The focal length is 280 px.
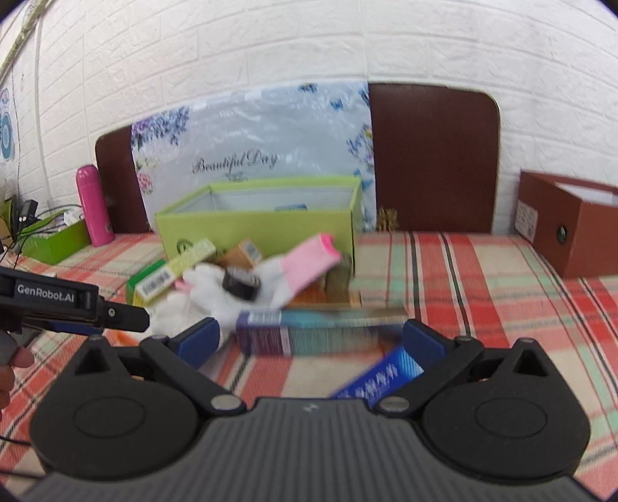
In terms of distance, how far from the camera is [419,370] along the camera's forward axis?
0.625 feet

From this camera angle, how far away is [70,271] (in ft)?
1.382

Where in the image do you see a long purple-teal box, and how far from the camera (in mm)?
[317,332], 226 mm

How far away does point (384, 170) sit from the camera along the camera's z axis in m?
0.424

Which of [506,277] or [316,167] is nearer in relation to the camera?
[506,277]

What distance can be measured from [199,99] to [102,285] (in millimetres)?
369

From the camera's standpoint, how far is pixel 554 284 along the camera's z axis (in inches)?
10.30

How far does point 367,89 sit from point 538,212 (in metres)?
0.319

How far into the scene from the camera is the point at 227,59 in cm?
41.3

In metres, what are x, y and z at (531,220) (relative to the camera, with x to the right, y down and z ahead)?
(0.345, -0.045, 0.347)

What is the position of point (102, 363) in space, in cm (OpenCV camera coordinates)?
(-6.4, 3.5, 6.6)

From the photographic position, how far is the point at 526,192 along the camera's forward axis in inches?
14.13

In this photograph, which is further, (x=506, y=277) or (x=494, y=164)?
(x=494, y=164)

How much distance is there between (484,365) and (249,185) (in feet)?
1.502

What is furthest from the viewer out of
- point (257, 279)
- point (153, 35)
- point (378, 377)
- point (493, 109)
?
point (153, 35)

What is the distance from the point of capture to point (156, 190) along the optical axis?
52.8 cm

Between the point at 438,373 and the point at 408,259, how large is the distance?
0.312 metres

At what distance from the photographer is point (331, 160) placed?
1.427 feet

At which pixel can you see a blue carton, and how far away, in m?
(381, 375), 0.193 m
